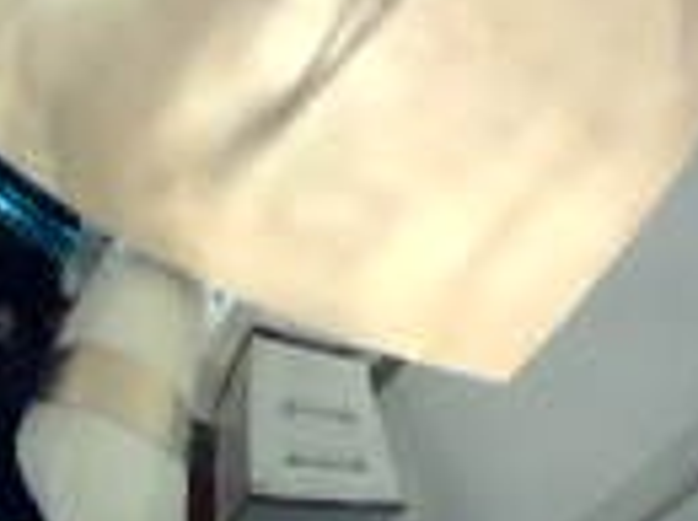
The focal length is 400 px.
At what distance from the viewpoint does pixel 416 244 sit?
0.954ft

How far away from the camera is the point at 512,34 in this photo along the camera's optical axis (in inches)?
8.14

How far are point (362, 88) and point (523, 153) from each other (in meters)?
0.124

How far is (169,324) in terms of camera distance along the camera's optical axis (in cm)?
26.7

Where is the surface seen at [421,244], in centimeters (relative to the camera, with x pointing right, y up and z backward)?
(5.1, 1.0, -29.1)

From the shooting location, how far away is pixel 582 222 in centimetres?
30.2

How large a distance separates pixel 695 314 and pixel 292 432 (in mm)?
921

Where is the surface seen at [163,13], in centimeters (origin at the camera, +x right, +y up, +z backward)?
(-10.9, 12.2, -18.9)

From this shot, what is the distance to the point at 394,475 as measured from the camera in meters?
1.041

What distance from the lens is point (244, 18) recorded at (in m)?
0.194

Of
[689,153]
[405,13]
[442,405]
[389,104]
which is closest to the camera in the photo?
[405,13]

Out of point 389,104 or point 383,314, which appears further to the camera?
point 383,314

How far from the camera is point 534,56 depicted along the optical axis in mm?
216

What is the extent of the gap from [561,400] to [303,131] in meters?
0.739

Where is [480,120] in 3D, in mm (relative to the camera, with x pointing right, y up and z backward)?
(83, 88, -240)

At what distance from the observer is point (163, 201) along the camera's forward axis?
25.3cm

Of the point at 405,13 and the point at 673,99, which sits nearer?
the point at 405,13

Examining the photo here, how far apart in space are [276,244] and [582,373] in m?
0.675

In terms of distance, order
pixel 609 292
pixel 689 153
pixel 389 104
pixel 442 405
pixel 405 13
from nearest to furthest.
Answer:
pixel 405 13, pixel 389 104, pixel 689 153, pixel 609 292, pixel 442 405

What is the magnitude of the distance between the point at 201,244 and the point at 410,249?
141 mm

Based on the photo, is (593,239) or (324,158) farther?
(593,239)

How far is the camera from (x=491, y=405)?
2.886 ft

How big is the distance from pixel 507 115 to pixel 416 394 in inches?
38.99
